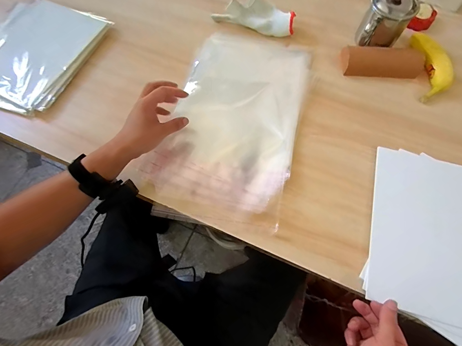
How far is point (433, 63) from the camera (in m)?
0.509
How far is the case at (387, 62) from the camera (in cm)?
53.1
